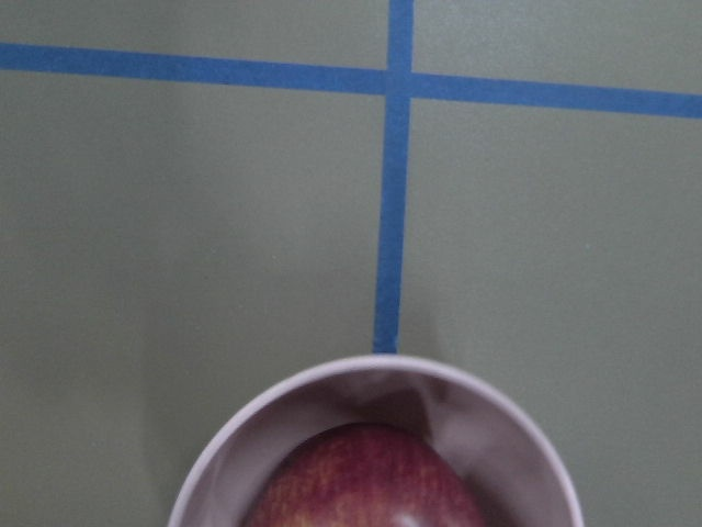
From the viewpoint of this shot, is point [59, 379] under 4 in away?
nope
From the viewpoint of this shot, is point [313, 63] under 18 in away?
yep
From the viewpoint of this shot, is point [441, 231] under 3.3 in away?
nope
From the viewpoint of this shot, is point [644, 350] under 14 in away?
yep
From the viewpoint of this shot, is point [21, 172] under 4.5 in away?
nope
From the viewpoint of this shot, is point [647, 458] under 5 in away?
nope
